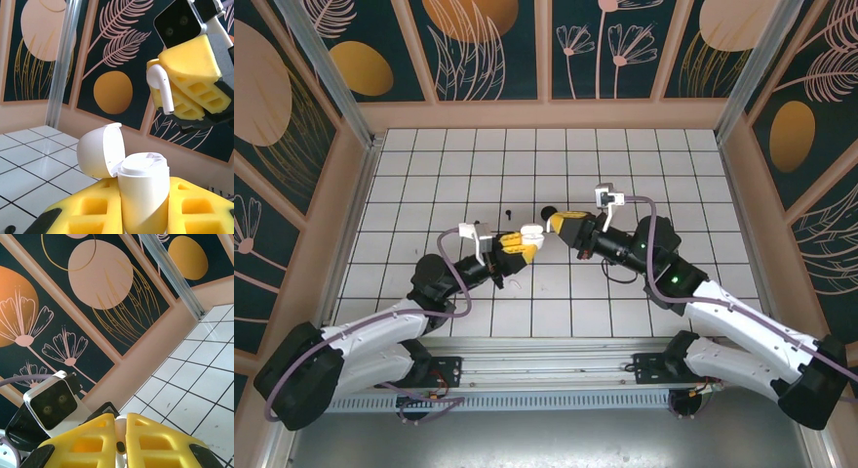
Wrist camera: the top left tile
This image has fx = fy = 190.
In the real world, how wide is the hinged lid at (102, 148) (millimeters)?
About 22 millimeters.

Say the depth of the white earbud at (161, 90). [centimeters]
About 11.5 centimeters.

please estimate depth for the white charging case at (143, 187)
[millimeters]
About 68 millimeters.

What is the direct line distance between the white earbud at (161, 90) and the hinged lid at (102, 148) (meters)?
About 0.057 meters.

